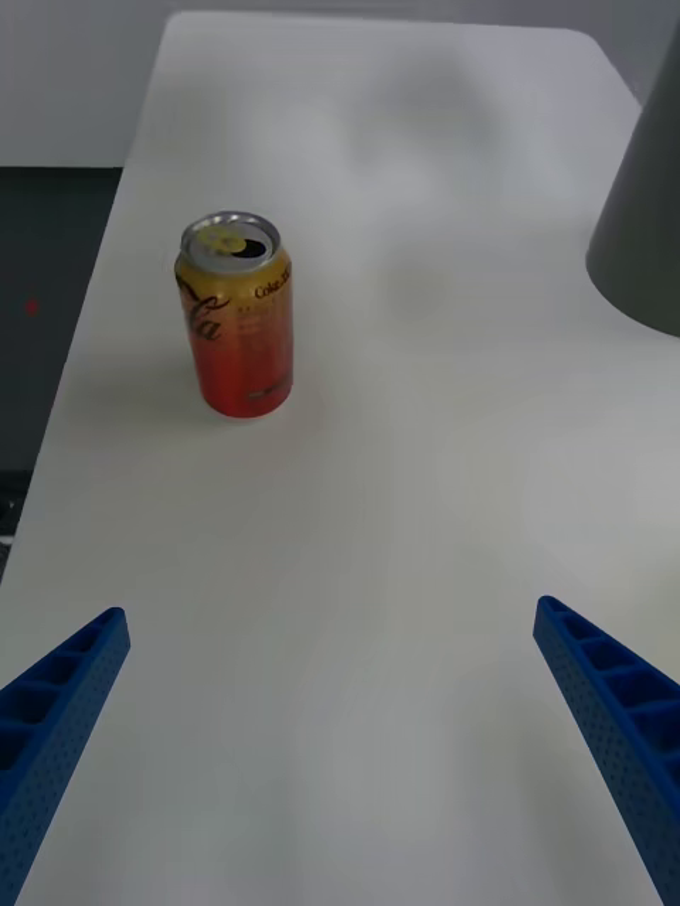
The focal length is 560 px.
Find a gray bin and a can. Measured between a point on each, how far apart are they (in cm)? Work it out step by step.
Gray bin: pixel (645, 239), depth ~ 43.1 cm
Can: pixel (235, 319), depth ~ 30.6 cm
Difference across the image ~ 31.2 cm
Depth difference = 43.1 - 30.6 = 12.5 cm
Total distance = sqrt(difference across the image**2 + depth difference**2) = sqrt(31.2**2 + 12.5**2) = 33.6 cm
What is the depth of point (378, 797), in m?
0.265
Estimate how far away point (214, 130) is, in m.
0.610
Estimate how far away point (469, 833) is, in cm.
26.1
